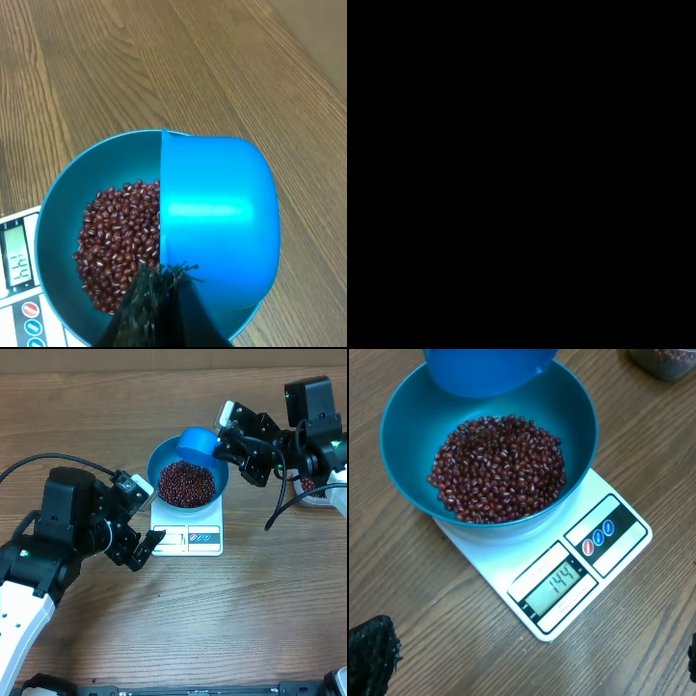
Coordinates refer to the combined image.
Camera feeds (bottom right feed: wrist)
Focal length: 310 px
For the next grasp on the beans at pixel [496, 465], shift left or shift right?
left
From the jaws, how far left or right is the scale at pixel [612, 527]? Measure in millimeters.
61 right
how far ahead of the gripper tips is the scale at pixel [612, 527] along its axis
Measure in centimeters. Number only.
20.4
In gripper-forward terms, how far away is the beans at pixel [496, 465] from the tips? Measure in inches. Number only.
7.9
